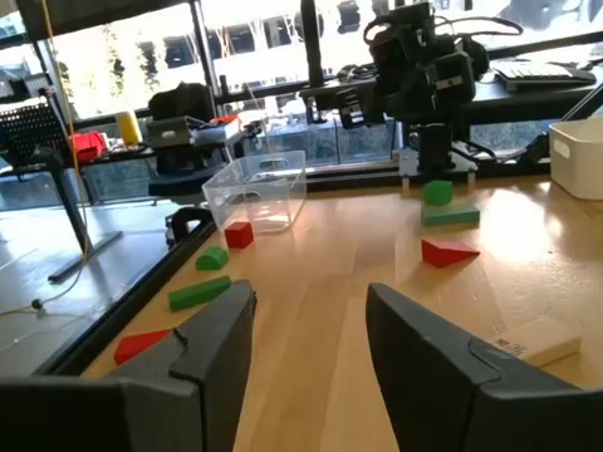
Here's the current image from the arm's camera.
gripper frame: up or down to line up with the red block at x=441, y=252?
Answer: down
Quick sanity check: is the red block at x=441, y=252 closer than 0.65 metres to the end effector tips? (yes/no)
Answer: yes
